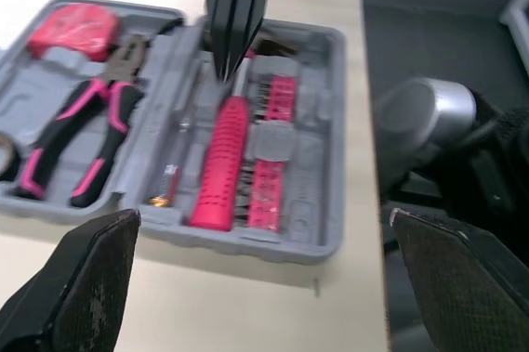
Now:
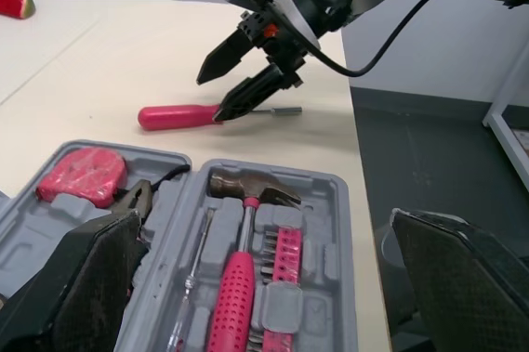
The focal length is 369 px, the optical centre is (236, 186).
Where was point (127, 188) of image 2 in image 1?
[120, 43]
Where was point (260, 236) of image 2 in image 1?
[255, 85]
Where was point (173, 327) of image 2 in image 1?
[170, 157]
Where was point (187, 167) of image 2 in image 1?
[181, 21]
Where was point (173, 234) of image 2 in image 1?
[168, 81]
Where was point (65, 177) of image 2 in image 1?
[56, 31]
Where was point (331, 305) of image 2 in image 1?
[322, 144]
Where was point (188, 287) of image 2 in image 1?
[183, 127]
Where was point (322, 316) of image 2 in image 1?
[312, 154]
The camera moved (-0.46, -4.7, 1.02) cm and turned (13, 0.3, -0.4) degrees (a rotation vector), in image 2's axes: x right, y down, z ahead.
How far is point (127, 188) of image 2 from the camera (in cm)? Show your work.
In image 1: (120, 43)
Lens distortion: small
Without the rotation = (120, 43) rotated by (-13, -0.3, 0.4) degrees = (125, 132)
Parallax in y = 132 - 188 = -56 px
Pixels from centre = 132 - 186 = -54 px
Depth = (focal length * move down - pixels from centre * move ahead) / parallax = (369 * (-4.7) - (-54) * 1.02) / (-56) = (-1734.3 - (-55.08)) / (-56) = -1679.22 / (-56) = 30.0 cm
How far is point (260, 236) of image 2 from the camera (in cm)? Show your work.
In image 1: (255, 85)
Lens distortion: small
Without the rotation = (255, 85) rotated by (-13, -0.3, 0.4) degrees = (253, 171)
Parallax in y = 171 - 236 = -65 px
Pixels from centre = 171 - 186 = -15 px
Depth = (focal length * move down - pixels from centre * move ahead) / parallax = (369 * (-4.7) - (-15) * 1.02) / (-65) = (-1734.3 - (-15.3)) / (-65) = -1719 / (-65) = 26.4 cm
